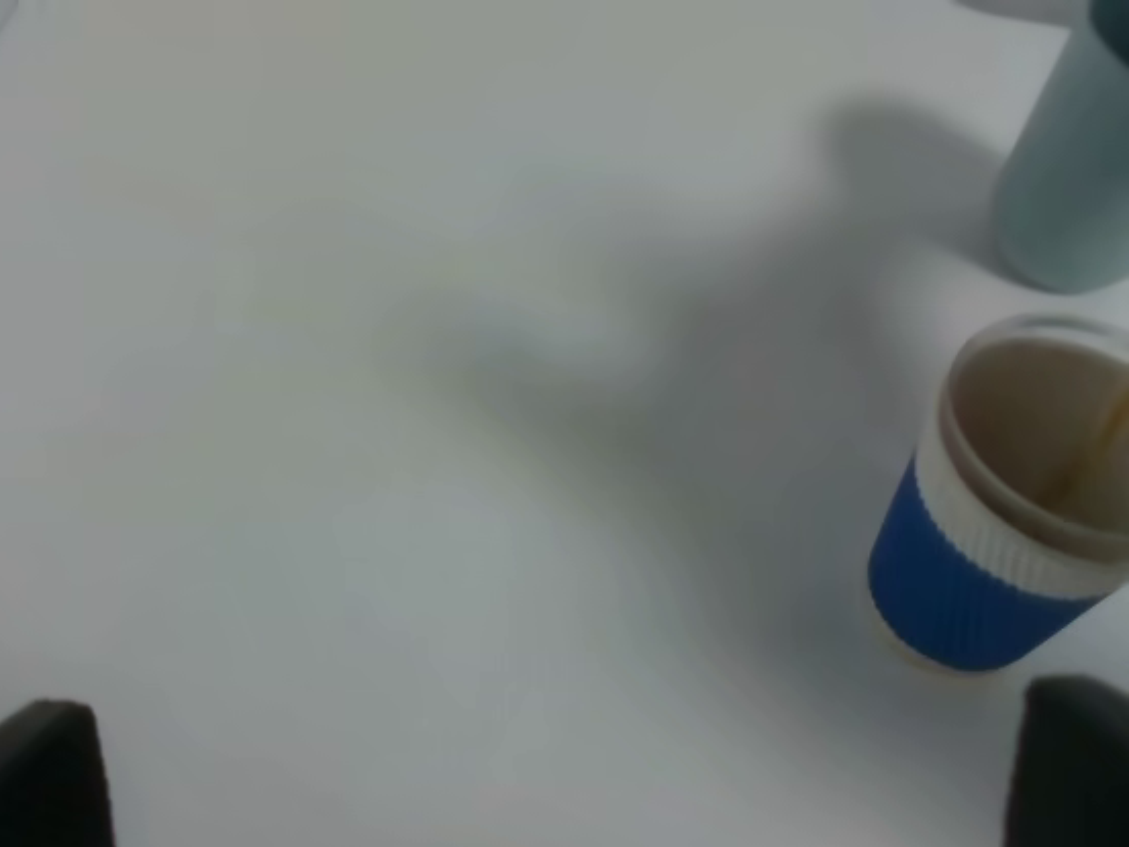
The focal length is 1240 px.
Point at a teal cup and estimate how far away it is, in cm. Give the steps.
Location: (1068, 172)
Edges: (1060, 54), (1060, 292)
Span in pixels = 292 − 54 = 238 px
Real span ≈ 10.1 cm
Depth = focal length × real span ÷ span in pixels = 1240 × 10.1 ÷ 238 = 52.6 cm
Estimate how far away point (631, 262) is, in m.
0.55
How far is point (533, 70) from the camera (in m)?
0.63
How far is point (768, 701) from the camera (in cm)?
42.7
